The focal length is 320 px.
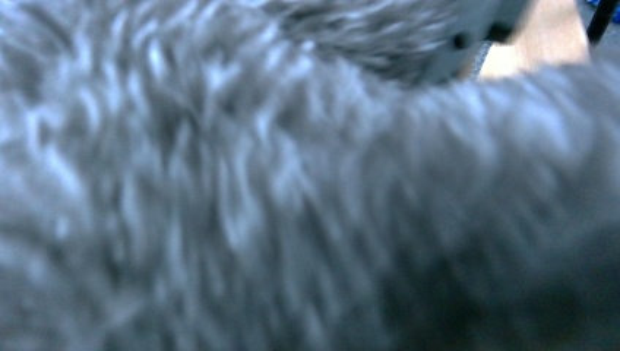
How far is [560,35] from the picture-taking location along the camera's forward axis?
209 mm

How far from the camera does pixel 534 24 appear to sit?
219 mm

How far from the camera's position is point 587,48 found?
200mm
